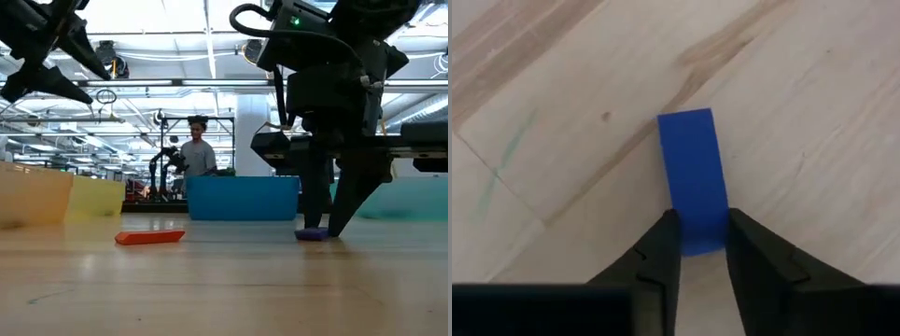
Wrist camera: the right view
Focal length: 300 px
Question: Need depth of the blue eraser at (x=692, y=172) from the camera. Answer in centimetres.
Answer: approximately 9.3 centimetres

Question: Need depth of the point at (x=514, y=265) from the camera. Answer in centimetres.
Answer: approximately 9.2 centimetres

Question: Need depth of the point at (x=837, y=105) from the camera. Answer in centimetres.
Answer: approximately 10.1 centimetres

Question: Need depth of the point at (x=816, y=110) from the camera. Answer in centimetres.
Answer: approximately 10.0 centimetres

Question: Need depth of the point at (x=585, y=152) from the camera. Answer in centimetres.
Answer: approximately 9.3 centimetres

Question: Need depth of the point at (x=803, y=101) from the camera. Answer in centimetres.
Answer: approximately 9.9 centimetres

